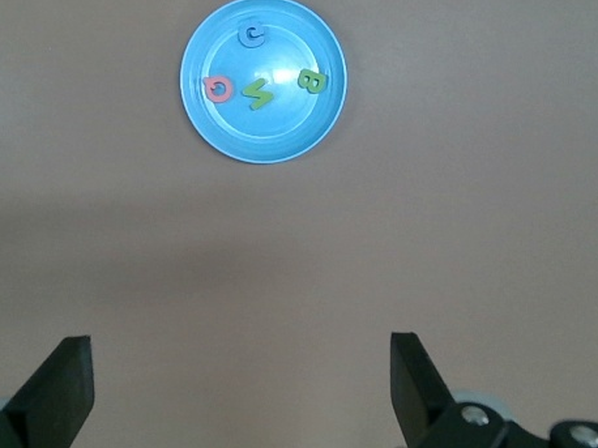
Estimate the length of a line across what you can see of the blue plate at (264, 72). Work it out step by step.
Real size ~ 20.0 cm
Edge pixels: (180, 79), (346, 79)
Size in pixels = 346 - 180 = 166 px
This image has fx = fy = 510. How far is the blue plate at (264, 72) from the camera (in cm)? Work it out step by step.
Distance from the camera = focal length * real size / size in pixels = 510 * 20.0 / 166 = 61.4 cm
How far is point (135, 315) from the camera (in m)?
0.639
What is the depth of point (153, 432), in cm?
65.1
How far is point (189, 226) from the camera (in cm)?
63.4
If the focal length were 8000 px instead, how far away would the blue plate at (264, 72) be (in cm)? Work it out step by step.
Distance from the camera = focal length * real size / size in pixels = 8000 * 20.0 / 166 = 963.9 cm
